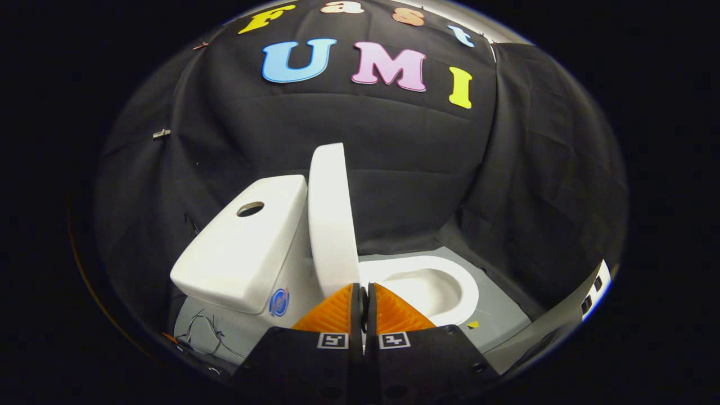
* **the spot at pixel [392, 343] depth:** 63 millimeters.
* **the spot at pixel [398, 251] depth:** 1199 millimeters.
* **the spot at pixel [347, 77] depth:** 597 millimeters.
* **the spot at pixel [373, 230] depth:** 1088 millimeters.
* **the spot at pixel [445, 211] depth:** 1146 millimeters.
